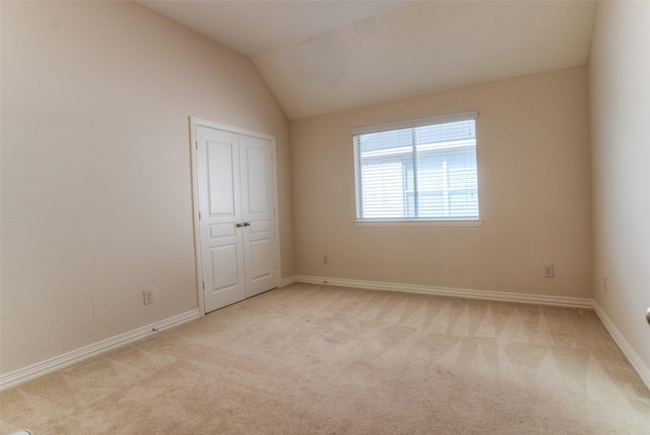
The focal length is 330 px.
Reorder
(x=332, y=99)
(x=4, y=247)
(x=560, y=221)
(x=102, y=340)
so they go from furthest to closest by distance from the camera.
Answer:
(x=332, y=99) > (x=560, y=221) > (x=102, y=340) > (x=4, y=247)

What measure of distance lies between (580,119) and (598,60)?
1.97 feet

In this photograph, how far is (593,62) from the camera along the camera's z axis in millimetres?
2982

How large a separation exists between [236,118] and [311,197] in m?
1.52

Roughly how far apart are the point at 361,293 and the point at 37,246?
3.20m

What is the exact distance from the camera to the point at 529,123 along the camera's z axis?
3.45 m

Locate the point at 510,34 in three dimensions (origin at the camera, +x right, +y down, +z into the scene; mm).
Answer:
(1786, -1766, 3168)

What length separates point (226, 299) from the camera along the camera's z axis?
379cm

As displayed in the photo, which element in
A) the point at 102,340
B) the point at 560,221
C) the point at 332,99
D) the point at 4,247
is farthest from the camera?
the point at 332,99

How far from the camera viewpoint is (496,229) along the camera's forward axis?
3648 millimetres

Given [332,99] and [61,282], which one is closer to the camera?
[61,282]

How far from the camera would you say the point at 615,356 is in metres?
2.26

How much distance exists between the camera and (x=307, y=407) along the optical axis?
5.92 ft

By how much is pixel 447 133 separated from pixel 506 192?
0.94 metres

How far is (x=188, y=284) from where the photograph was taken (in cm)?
336

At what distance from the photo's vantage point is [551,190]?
3387mm

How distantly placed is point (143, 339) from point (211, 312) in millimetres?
800

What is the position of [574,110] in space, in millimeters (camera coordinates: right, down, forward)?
(2475, -1064, 3264)

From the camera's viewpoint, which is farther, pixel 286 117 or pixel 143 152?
pixel 286 117

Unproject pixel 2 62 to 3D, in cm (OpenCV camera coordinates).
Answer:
(-212, -102, 217)

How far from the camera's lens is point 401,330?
286 cm

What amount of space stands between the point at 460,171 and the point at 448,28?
1.49 meters

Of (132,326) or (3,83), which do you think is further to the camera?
(132,326)
